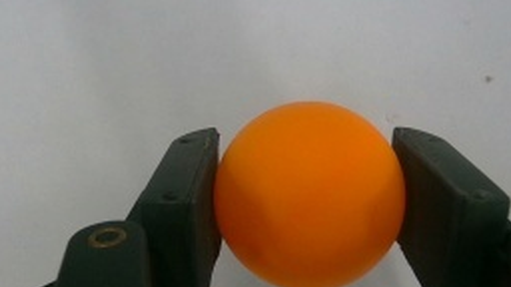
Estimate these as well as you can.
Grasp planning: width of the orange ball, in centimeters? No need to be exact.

A grasp on the orange ball requires a jaw opening of about 4 cm.

